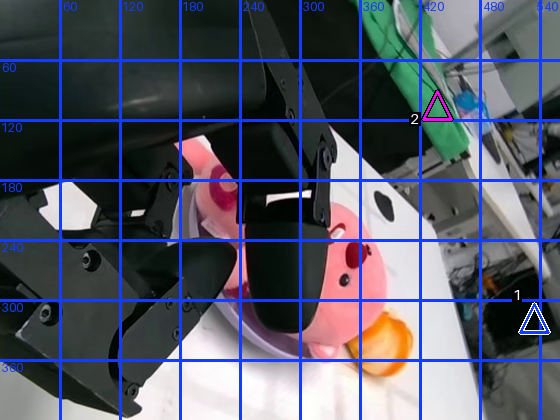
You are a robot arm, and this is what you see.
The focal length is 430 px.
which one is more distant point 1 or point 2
Point 1.
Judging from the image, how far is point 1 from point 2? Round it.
1.8 m.
